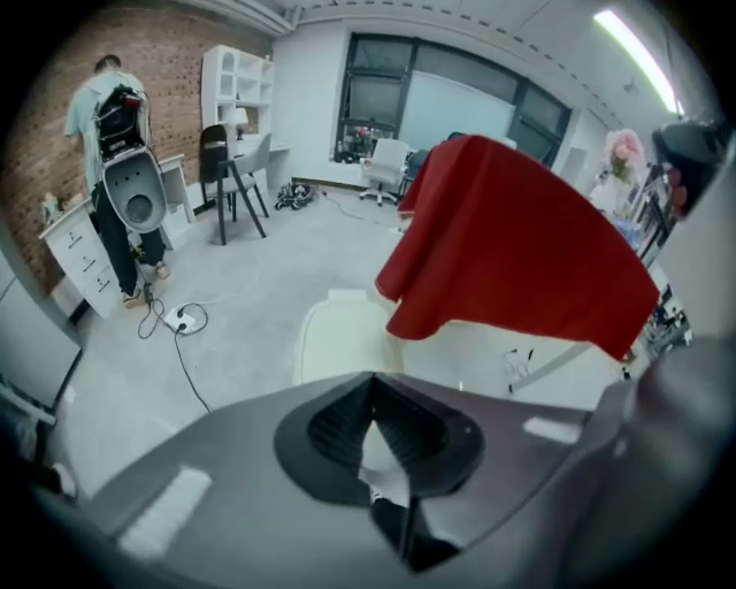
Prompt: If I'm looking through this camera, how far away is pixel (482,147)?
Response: 15.5 cm

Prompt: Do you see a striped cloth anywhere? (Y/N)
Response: N

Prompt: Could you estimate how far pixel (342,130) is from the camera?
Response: 222.4 cm

